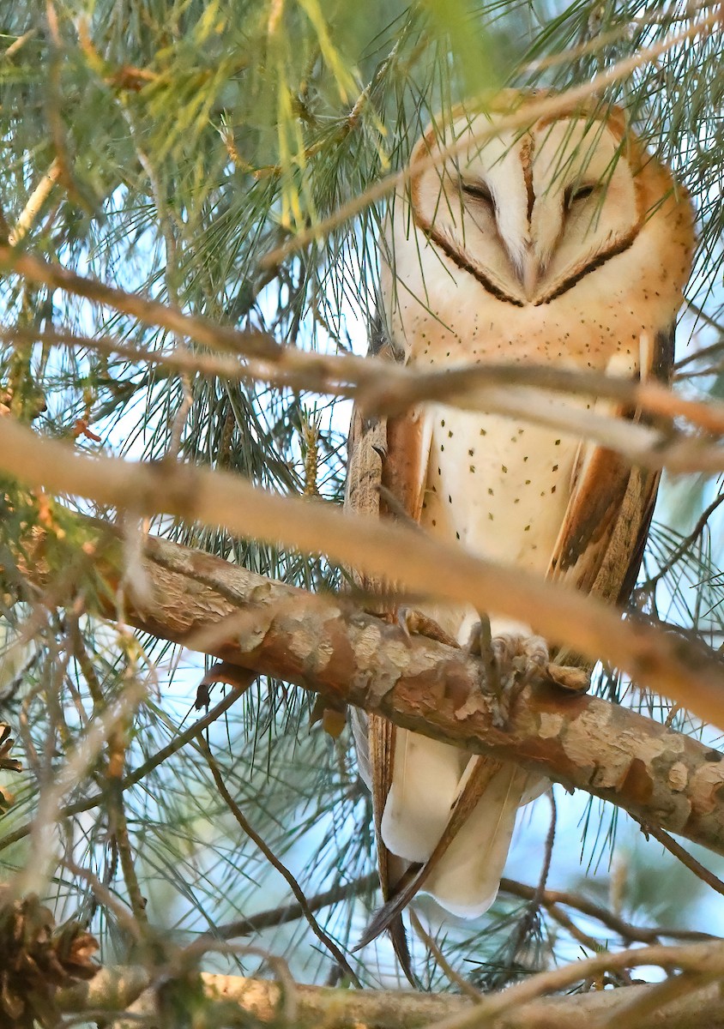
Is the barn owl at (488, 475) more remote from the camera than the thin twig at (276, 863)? Yes.
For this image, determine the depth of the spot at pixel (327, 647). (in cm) 66 centimeters, roughly.
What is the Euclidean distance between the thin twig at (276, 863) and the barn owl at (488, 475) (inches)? Just about 8 inches.
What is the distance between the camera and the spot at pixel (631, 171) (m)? Maybe 0.81 meters.
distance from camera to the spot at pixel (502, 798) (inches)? Approximately 33 inches.
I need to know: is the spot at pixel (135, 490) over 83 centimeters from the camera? No.
